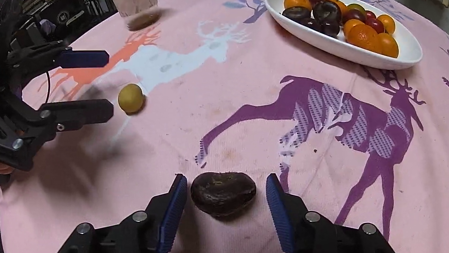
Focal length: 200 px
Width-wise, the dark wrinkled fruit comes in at 36 mm.
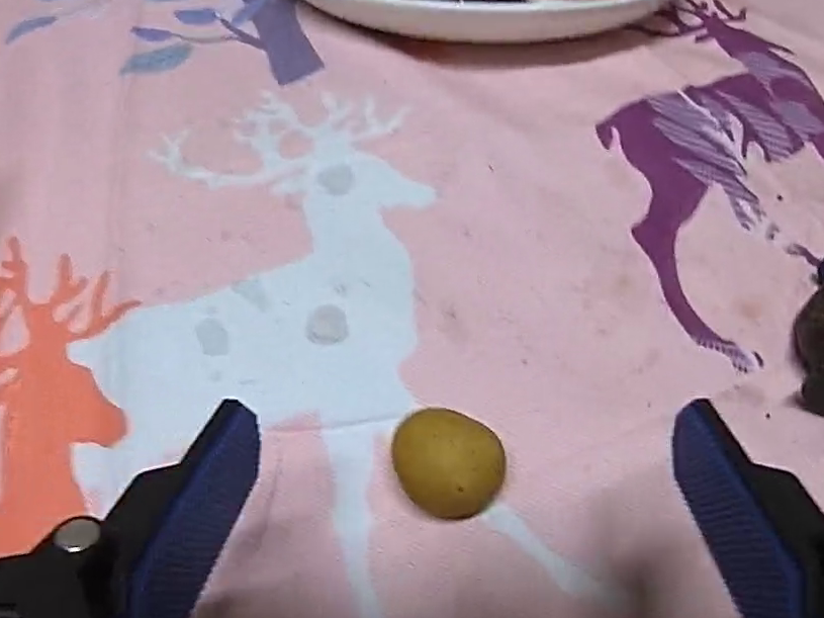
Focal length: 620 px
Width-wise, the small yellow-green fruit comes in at 29 mm.
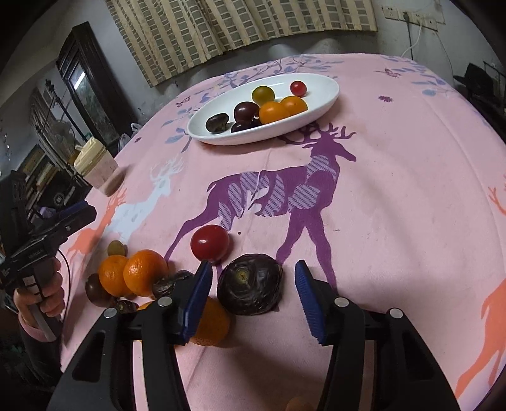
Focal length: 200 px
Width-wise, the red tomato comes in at 33 mm.
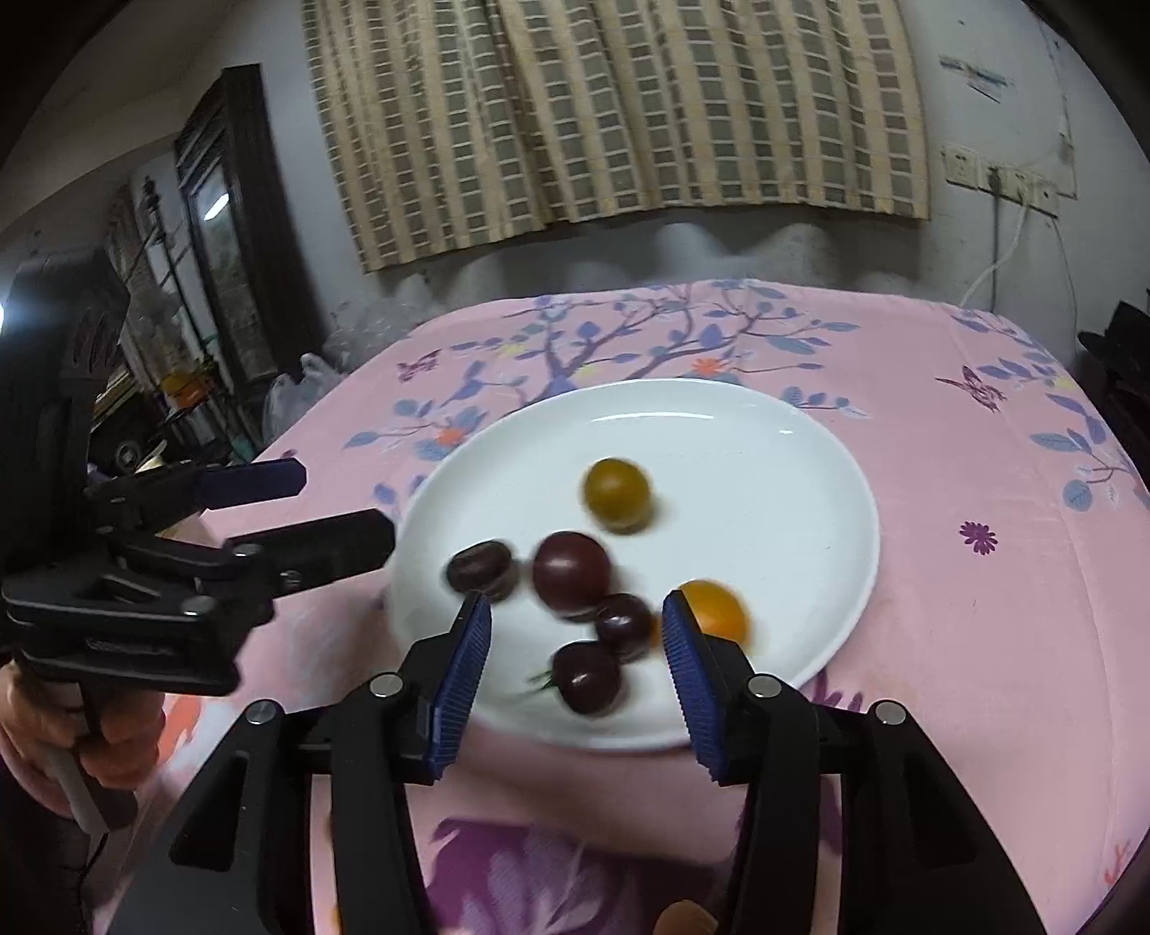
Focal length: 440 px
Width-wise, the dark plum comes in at 35 mm.
